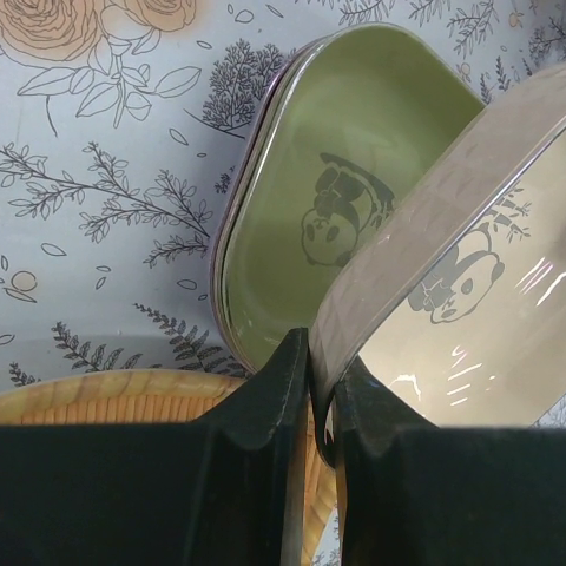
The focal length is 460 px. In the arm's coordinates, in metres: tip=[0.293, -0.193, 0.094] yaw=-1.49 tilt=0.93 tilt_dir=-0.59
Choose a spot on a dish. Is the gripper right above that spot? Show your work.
Dish: at (369, 106)
Going straight down, the gripper lands at: (244, 313)
Offset right in the image ≈ 0.065 m
Offset up in the image ≈ 0.086 m
Image right, in the arm's axes = (cos(yaw), sin(yaw)) = (cos(-1.49), sin(-1.49)) = (0.081, -0.997)
Image up, in the arm's axes = (-sin(yaw), cos(yaw)) = (0.997, 0.081)
Move = offset right * image right + offset up * image up = 0.065 * (0.081, -0.997) + 0.086 * (0.997, 0.081) = (0.091, -0.058) m
Goal = tip + move = (0.293, -0.193) + (0.091, -0.058) = (0.384, -0.251) m
Length of the move = sqrt(0.091^2 + (-0.058)^2) = 0.108 m
Lined up (within 0.02 m)? 0.108 >= 0.02, so no
